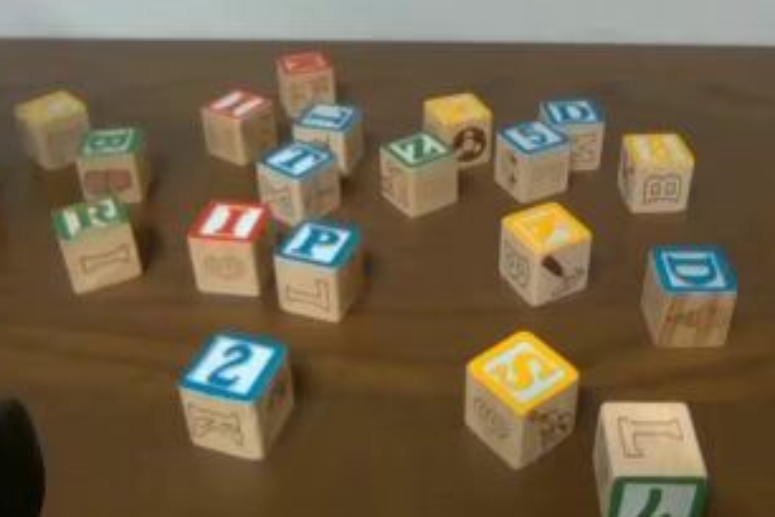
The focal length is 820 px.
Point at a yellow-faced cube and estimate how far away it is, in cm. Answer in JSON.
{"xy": [517, 376], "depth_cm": 28.2}
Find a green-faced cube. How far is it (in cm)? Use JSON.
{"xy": [647, 449], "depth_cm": 25.9}
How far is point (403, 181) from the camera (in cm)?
41.3
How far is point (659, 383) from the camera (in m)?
0.320
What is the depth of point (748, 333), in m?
0.344
